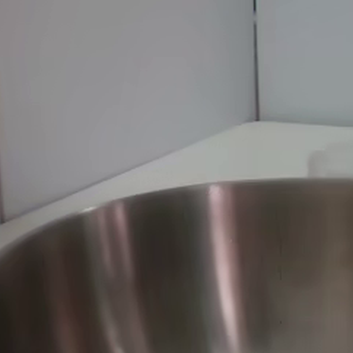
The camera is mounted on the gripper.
please estimate depth for point (314, 296) 397 millimetres, roughly.
Does the camera see point (309, 119) at a greater distance than point (57, 311)? Yes or no? Yes
Compute the depth of point (331, 12) in camera coordinates. 909 millimetres, roughly.
